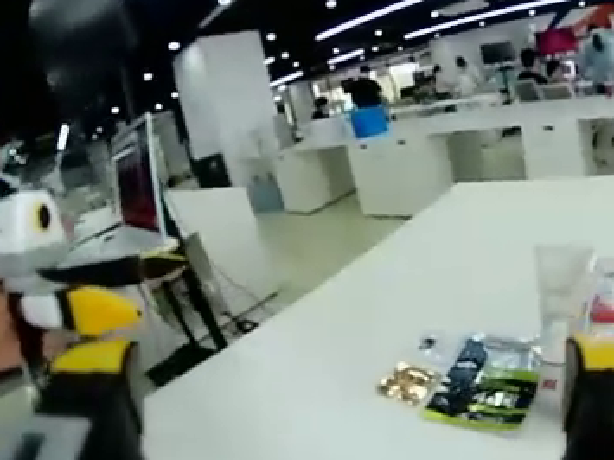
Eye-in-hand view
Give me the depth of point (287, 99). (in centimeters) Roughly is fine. 488 centimeters
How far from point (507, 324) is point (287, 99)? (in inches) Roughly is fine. 192 inches
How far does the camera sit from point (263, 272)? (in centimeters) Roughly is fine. 237 centimeters
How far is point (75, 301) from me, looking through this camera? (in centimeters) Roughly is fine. 19 centimeters
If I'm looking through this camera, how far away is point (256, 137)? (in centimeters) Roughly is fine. 418 centimeters
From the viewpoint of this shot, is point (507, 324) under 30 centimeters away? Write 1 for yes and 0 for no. 0
